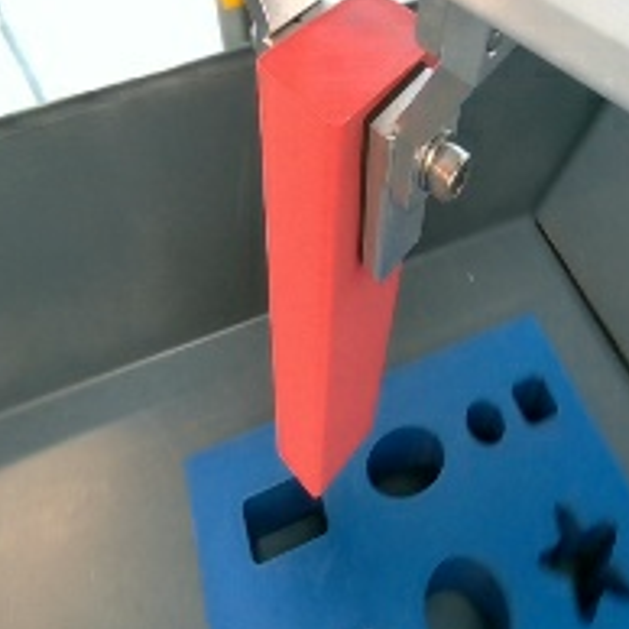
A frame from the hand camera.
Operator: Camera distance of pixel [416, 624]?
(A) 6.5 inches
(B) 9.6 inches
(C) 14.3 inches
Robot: B
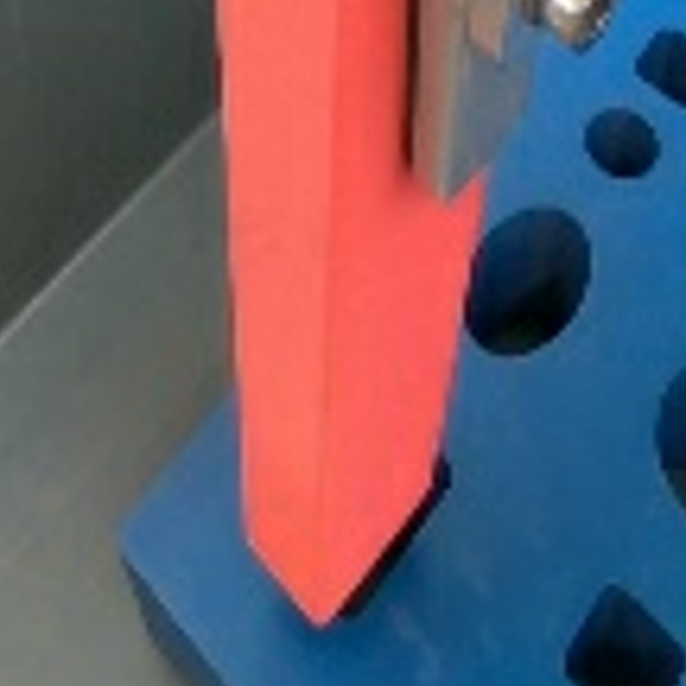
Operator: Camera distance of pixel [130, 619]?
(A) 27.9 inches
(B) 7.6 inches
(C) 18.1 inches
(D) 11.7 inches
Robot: D
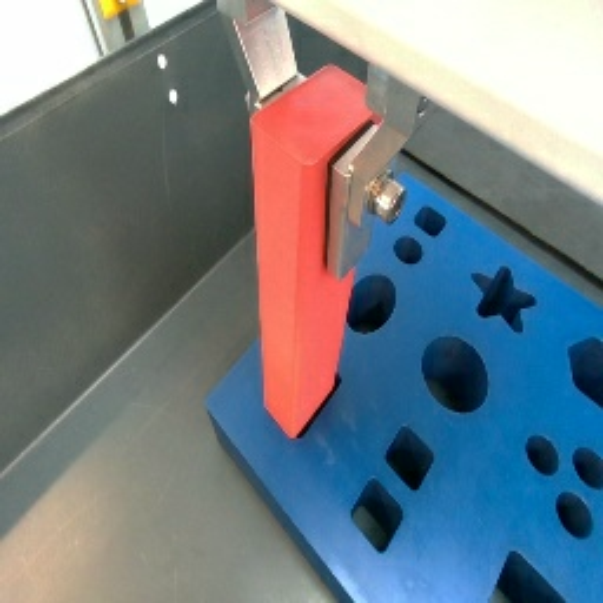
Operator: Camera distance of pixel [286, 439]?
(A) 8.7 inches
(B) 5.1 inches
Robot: A
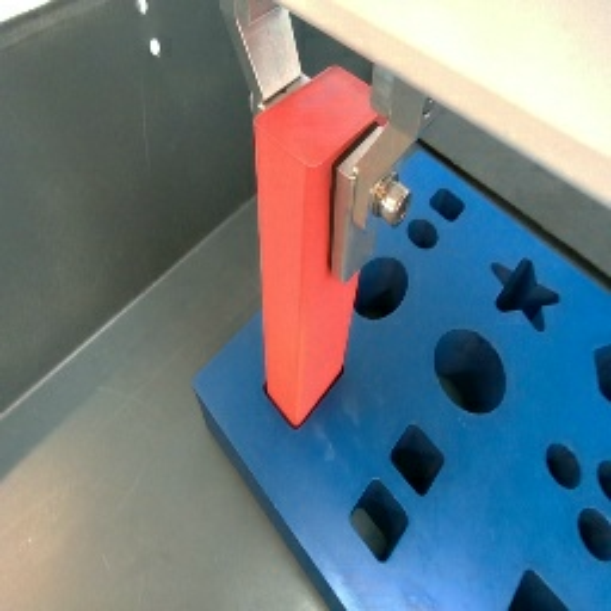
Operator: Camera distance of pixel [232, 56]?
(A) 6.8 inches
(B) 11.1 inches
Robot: B
